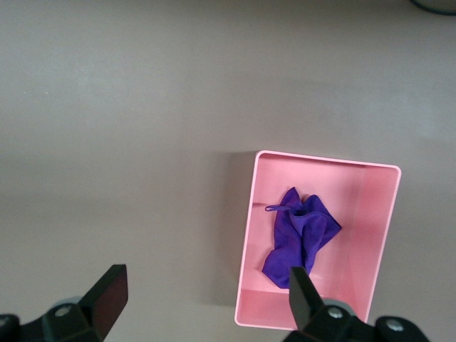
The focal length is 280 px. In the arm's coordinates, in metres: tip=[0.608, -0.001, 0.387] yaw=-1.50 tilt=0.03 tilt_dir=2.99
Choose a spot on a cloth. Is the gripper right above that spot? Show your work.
Cloth: pixel (304, 226)
Where the gripper would land: (223, 174)
Gap right in the image ~ 0.155 m
Gap up in the image ~ -0.097 m
Image right, in the arm's axes = (cos(yaw), sin(yaw)) = (cos(-1.50), sin(-1.50)) = (0.071, -0.997)
Image up, in the arm's axes = (-sin(yaw), cos(yaw)) = (0.997, 0.071)
Move = gap right * image right + gap up * image up = 0.155 * (0.071, -0.997) + (-0.097) * (0.997, 0.071) = (-0.086, -0.161) m
Target = tip + move = (0.608, -0.001) + (-0.086, -0.161) = (0.522, -0.162) m
Length of the move = sqrt((-0.086)**2 + (-0.161)**2) = 0.183 m
Lined up (within 0.02 m)? 0.183 >= 0.02, so no
